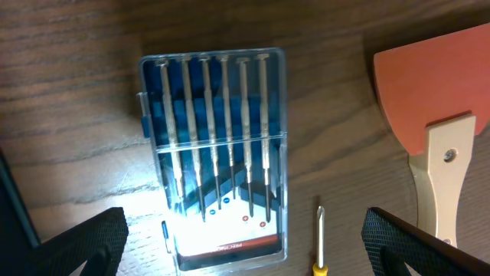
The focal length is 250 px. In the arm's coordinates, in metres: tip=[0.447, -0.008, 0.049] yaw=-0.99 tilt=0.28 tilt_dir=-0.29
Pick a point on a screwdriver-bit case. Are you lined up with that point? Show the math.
Screwdriver-bit case: pixel (213, 153)
Going straight down, the gripper lands at: (223, 175)
Offset right in the picture ≈ -0.005 m
Offset up in the picture ≈ 0.014 m
Picture right, in the arm's axes = (cos(yaw), sin(yaw)) = (cos(-0.99), sin(-0.99)) = (0.549, -0.836)
Picture up, in the arm's axes = (-sin(yaw), cos(yaw)) = (0.836, 0.549)
Move = offset right × picture right + offset up × picture up = -0.005 × (0.549, -0.836) + 0.014 × (0.836, 0.549) = (0.009, 0.012) m
Goal = tip + move = (0.447, -0.008) + (0.009, 0.012) = (0.456, 0.004) m
Length of the move = √(0.009² + 0.012²) = 0.015 m
Lined up (within 0.02 m)? 0.015 < 0.02, so yes
